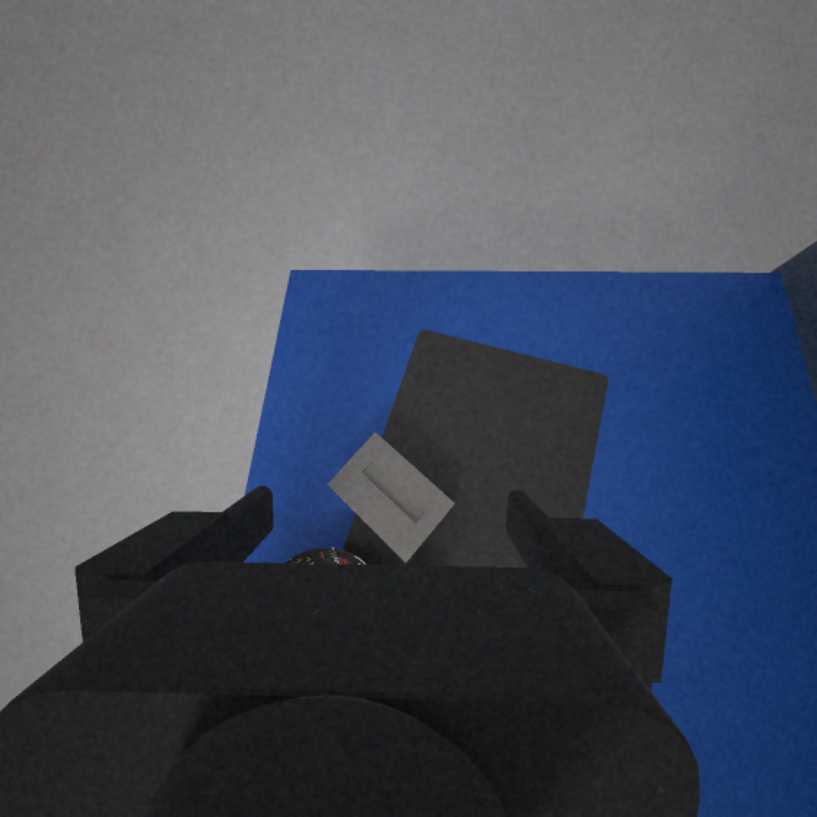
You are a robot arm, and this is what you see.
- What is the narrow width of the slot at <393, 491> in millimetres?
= 17
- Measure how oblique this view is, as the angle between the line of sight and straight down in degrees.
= 16
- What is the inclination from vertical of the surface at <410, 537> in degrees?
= 90
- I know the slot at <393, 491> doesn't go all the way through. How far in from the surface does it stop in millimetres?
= 6
